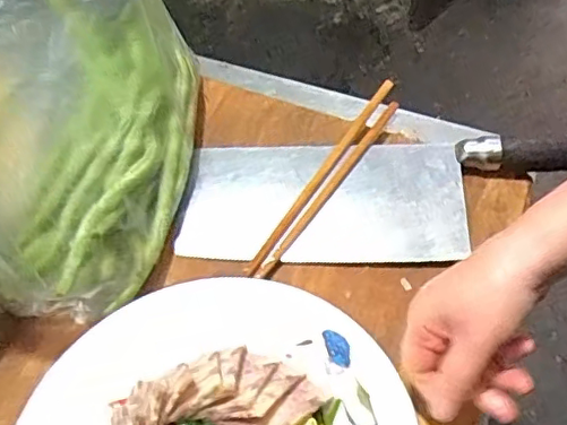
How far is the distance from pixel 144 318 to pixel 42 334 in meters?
0.087

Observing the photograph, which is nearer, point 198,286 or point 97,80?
point 198,286

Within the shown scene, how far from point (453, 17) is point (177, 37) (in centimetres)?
135.6

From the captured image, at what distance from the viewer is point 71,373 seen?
0.423m

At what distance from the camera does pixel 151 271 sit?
18.60 inches

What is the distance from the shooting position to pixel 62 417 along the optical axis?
41.5 centimetres

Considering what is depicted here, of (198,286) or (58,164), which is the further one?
(58,164)

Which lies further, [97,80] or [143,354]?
[97,80]

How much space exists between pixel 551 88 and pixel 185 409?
4.925 ft

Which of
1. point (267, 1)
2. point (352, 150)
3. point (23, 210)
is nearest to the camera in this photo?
point (23, 210)

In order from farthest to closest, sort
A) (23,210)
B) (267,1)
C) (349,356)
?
(267,1), (23,210), (349,356)

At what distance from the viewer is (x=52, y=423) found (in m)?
0.412

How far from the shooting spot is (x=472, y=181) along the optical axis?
0.522 m

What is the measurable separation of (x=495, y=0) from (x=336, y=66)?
1.564ft

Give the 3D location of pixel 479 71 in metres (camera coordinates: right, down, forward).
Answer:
(0.513, -0.369, 1.646)

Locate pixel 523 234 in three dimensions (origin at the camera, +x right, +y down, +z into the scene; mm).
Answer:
(136, 13, 357)

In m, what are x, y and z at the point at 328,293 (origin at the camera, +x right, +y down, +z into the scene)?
(0.034, 0.060, 0.479)

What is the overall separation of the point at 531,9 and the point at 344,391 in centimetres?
162.8

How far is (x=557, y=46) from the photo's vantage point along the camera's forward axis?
1.669m

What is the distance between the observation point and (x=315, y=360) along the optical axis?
0.428 metres

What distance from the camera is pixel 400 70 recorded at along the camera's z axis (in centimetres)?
169.3

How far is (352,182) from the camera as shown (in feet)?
1.676

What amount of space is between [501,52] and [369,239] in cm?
136.4
